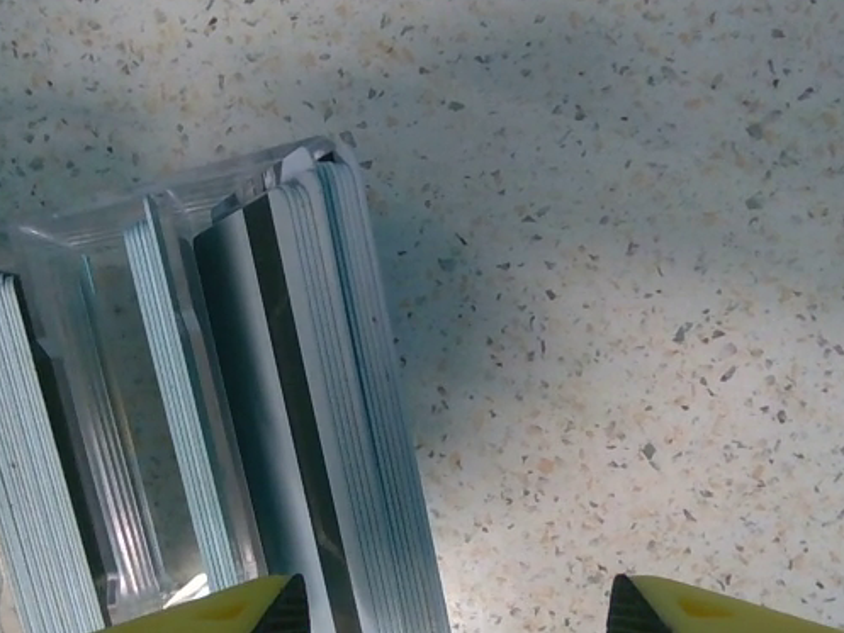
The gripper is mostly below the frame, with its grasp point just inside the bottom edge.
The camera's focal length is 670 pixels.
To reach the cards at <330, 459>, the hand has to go left.
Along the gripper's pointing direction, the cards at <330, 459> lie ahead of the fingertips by 21mm.
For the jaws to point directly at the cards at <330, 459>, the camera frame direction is up.
